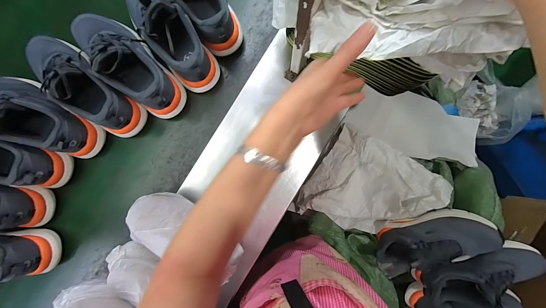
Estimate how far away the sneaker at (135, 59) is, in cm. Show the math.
Edges: (71, 23), (185, 102)
Real size across the view ≈ 29.4 cm
Size in the image = √((185 - 71)² + (102 - 23)²) = 139 px
Focal length ≈ 230 px
Distance = focal length · real size / size in the image = 230 · 29.4 / 139 = 48.6 cm
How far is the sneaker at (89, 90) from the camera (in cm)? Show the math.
Edges: (29, 40), (134, 135)
Real size across the view ≈ 29.7 cm
Size in the image = √((134 - 29)² + (135 - 40)²) = 142 px
Distance = focal length · real size / size in the image = 230 · 29.7 / 142 = 48.1 cm
